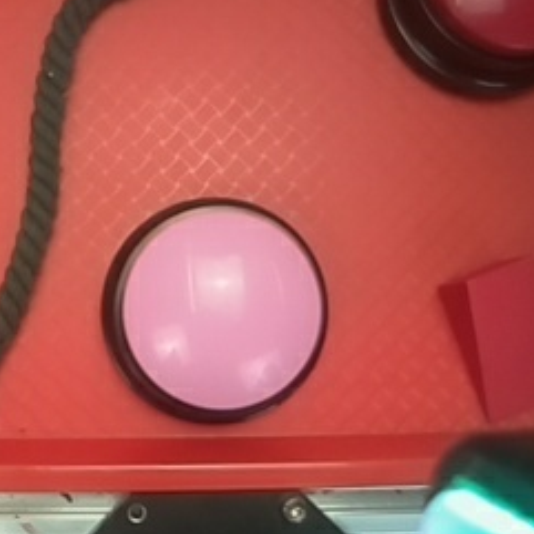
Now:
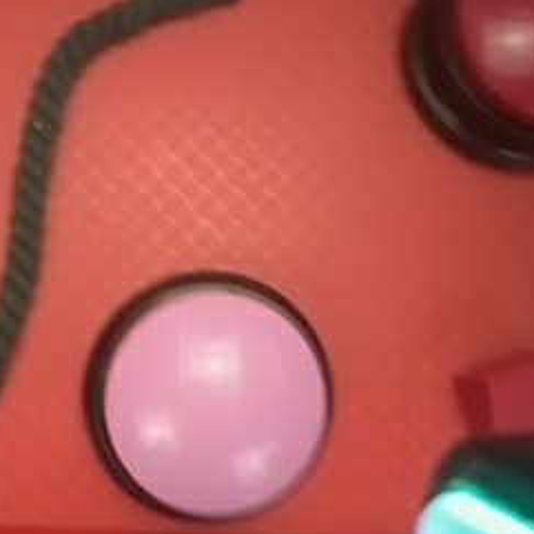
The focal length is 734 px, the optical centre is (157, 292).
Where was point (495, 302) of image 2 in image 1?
[473, 220]
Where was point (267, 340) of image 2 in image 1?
[266, 257]
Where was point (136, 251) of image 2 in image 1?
[144, 186]
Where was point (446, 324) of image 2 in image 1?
[429, 241]
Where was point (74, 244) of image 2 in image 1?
[88, 182]
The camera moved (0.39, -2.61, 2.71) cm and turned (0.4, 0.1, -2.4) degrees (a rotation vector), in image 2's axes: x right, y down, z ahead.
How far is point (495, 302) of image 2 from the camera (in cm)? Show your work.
Match in image 1: (473, 220)
Lens distortion: small
With the camera's turn undone = (473, 220) rotated by (-0.4, -0.1, 2.4) degrees = (474, 238)
Disparity in y = 238 − 302 = -64 px
Pixels from centre = 238 − 292 = -54 px
Depth = (focal length × move down − pixels from centre × move ahead) ÷ disparity = (734 × (-2.61) − (-54) × 2.71) ÷ (-64) = (-1915.74 − (-146.34)) ÷ (-64) = -1769.4 ÷ (-64) = 27.6 cm
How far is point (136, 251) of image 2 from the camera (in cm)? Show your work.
Match in image 1: (144, 186)
Lens distortion: small
With the camera's turn undone = (144, 186) rotated by (-0.4, -0.1, 2.4) degrees = (147, 191)
Disparity in y = 191 − 251 = -60 px
Pixels from centre = 191 − 292 = -101 px
Depth = (focal length × move down − pixels from centre × move ahead) ÷ disparity = (734 × (-2.61) − (-101) × 2.71) ÷ (-60) = (-1915.74 − (-273.71)) ÷ (-60) = -1642.03 ÷ (-60) = 27.4 cm
